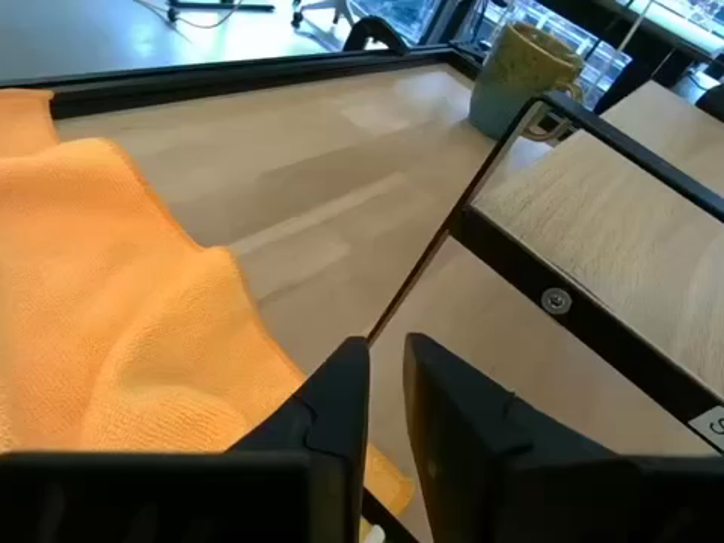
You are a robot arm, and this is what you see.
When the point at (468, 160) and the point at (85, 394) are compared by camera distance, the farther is the point at (468, 160).
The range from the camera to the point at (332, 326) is 29.6 centimetres.
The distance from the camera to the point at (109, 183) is 26.5 centimetres.
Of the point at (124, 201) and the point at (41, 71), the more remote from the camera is the point at (41, 71).
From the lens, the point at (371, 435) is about 25.6 centimetres away.
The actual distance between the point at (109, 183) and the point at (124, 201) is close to 1.2 centimetres.
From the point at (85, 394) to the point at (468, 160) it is 45.6 centimetres.
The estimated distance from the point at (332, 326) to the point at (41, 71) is 197.6 centimetres.
